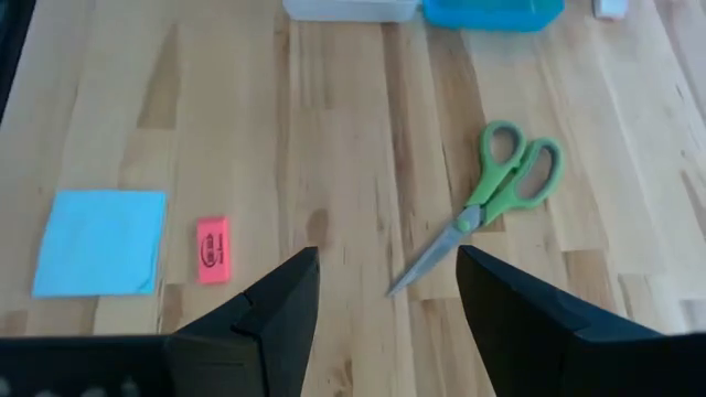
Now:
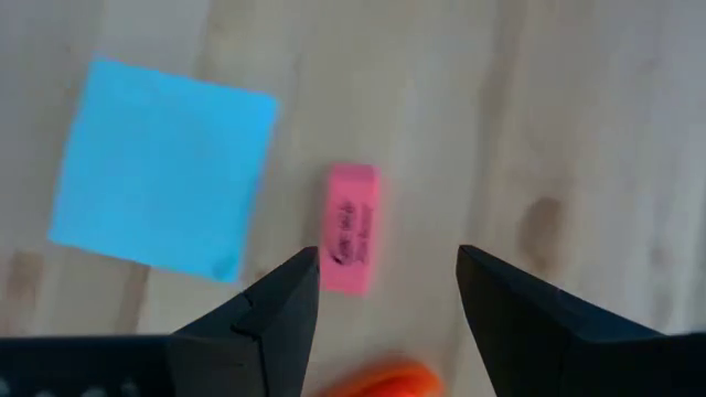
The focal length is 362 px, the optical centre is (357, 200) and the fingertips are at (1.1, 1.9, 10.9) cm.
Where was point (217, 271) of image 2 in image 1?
[140, 288]
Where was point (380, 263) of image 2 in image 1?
[233, 261]
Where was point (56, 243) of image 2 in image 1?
[37, 298]
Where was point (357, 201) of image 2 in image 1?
[215, 233]
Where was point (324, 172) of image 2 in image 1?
[194, 223]
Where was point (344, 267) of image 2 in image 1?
[211, 268]
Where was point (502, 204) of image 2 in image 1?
[295, 218]
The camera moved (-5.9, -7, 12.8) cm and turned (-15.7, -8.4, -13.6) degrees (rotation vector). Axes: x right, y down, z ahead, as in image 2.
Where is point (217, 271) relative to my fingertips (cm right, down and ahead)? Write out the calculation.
Same point in image 1: (140, 288)
Lens distortion: small
With the camera's turn undone = (140, 288) rotated by (15.7, 8.4, 13.6) degrees = (206, 142)
Parallax in y = 142 − 271 = -129 px
Pixels from centre = 142 − 200 = -58 px
Depth = (focal length × move down − pixels from centre × move ahead) / parallax = (362 × (-7) − (-58) × 12.8) / (-129) = (-2534 − (-742.4)) / (-129) = -1791.6 / (-129) = 13.9 cm
Right of the camera = (x − centre x) × depth / focal length = (217 − 357) × 13.9 / 362 = -5.4 cm
Down from the camera = (y − centre y) × depth / focal length = (271 − 200) × 13.9 / 362 = 2.7 cm
Offset = (right, down, depth) − fingertips = (-5.4, 2.7, 13.9) − (1.1, 1.9, 10.9) = (-6.5, 0.8, 3.0) cm
Between the fingers? no
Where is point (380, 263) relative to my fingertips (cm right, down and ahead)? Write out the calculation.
Same point in image 1: (233, 261)
Lens distortion: small
With the camera's turn undone = (233, 261) rotated by (15.7, 8.4, 13.6) degrees = (291, 138)
Parallax in y = 138 − 263 = -125 px
Pixels from centre = 138 − 200 = -62 px
Depth = (focal length × move down − pixels from centre × move ahead) / parallax = (362 × (-7) − (-62) × 12.8) / (-125) = (-2534 − (-793.6)) / (-125) = -1740.4 / (-125) = 13.9 cm
Right of the camera = (x − centre x) × depth / focal length = (380 − 357) × 13.9 / 362 = 0.9 cm
Down from the camera = (y − centre y) × depth / focal length = (263 − 200) × 13.9 / 362 = 2.4 cm
Offset = (right, down, depth) − fingertips = (0.9, 2.4, 13.9) − (1.1, 1.9, 10.9) = (-0.2, 0.5, 3.0) cm
Between the fingers? no
